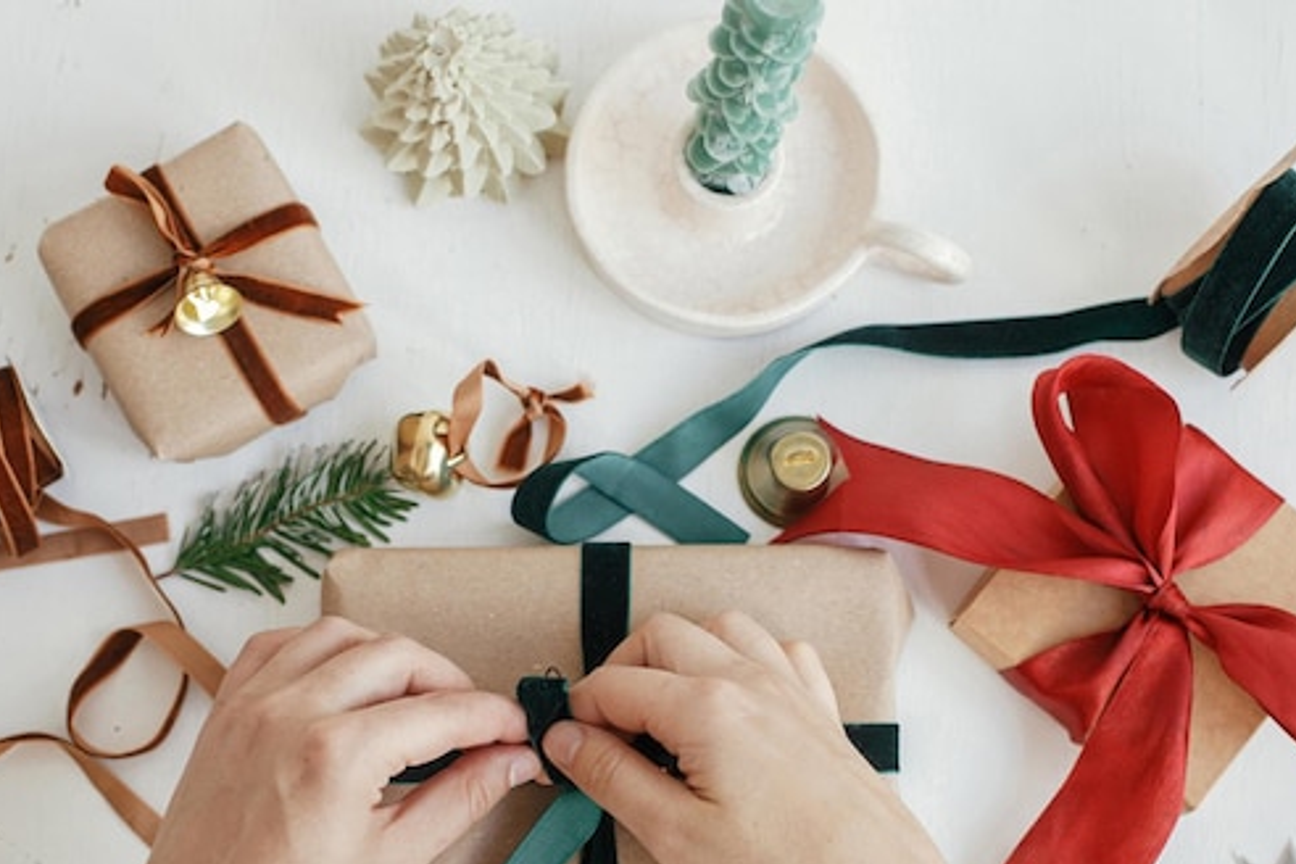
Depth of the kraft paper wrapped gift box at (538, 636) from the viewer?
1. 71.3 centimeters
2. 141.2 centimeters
1
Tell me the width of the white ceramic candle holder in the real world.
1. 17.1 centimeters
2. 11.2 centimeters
2
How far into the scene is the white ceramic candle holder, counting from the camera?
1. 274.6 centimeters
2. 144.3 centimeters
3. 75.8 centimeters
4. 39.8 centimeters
3
